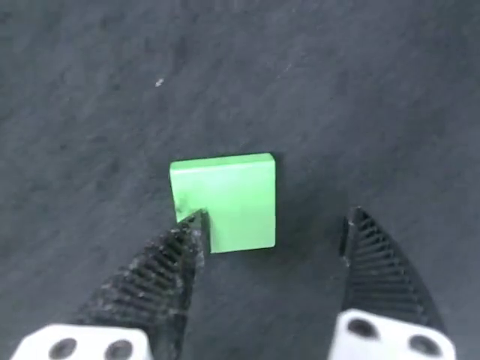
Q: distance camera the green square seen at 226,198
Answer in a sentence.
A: Measured from the camera, the green square seen at 226,198 is 11.7 centimeters away.
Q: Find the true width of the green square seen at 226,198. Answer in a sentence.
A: A gripper closing on the green square seen at 226,198 needs an opening of about 3.5 centimeters.
